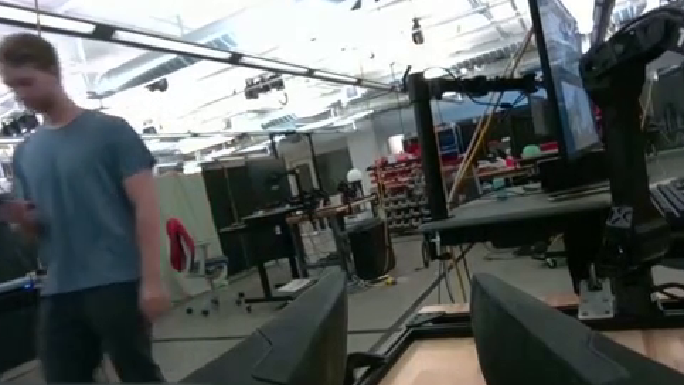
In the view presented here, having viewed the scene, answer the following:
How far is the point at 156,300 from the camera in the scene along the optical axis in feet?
5.20

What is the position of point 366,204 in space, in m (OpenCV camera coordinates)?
(0.265, 0.133, 4.947)

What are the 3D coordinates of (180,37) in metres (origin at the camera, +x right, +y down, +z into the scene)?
(-1.573, -1.514, 4.627)

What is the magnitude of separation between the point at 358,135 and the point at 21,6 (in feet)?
11.04

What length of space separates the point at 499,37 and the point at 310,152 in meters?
2.58

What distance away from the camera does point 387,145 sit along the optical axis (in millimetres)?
5591

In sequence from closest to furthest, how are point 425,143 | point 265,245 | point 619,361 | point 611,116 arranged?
point 619,361
point 611,116
point 425,143
point 265,245

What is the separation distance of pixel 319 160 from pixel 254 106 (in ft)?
3.42

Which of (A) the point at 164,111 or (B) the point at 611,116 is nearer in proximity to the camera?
(B) the point at 611,116

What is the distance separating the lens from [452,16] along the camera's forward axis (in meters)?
5.24

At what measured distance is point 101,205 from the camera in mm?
1541

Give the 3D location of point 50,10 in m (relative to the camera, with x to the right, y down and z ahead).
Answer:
(-2.386, -1.489, 3.928)

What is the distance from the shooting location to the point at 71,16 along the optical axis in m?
4.03

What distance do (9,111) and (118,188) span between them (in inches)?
165.64

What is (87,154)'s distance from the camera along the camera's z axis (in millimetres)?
1540

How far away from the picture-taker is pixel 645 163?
61.7 centimetres

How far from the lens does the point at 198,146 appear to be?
5615mm

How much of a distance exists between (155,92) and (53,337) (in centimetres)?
446.8

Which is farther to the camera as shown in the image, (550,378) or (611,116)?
(611,116)

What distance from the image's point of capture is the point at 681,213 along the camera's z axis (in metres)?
0.92

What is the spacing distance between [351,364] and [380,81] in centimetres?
512.9

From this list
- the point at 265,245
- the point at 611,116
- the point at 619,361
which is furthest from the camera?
the point at 265,245

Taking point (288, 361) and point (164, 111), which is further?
point (164, 111)
